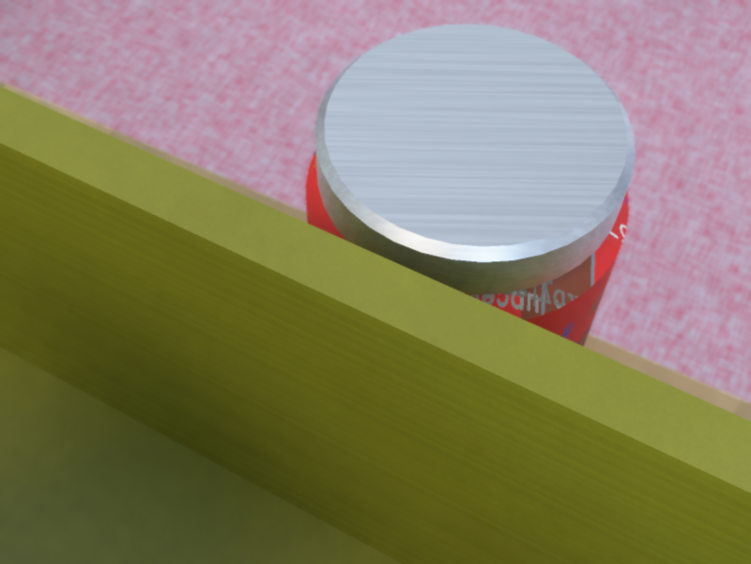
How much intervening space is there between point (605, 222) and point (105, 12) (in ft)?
5.322

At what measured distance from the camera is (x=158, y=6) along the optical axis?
166.5 cm

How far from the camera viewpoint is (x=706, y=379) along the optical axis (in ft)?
4.121

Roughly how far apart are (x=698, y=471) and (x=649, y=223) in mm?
1309

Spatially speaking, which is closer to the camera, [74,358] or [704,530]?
[704,530]

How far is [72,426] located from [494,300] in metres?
0.149

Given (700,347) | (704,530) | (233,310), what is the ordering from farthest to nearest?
(700,347) > (233,310) > (704,530)

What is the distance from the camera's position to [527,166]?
0.616 feet

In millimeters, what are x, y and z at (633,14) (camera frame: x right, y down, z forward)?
(452, -468, 1666)

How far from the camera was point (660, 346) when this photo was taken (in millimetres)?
1284

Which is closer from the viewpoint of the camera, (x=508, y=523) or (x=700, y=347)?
(x=508, y=523)

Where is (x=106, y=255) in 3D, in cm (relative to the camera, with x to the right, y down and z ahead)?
(-5.7, -0.6, 20.0)

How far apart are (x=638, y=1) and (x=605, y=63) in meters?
0.178

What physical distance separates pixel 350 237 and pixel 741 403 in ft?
0.522

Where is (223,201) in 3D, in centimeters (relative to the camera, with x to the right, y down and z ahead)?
(-2.8, -1.5, 17.7)

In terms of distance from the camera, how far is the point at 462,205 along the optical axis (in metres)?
0.182

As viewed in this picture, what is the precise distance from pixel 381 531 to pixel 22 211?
119 mm

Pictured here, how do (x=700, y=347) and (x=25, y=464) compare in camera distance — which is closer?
(x=25, y=464)

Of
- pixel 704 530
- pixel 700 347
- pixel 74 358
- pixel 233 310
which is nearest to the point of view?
pixel 704 530

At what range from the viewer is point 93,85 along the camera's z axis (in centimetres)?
155.3

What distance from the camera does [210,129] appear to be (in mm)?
1501

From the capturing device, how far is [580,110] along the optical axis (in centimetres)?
19.7

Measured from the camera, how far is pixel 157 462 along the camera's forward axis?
273mm
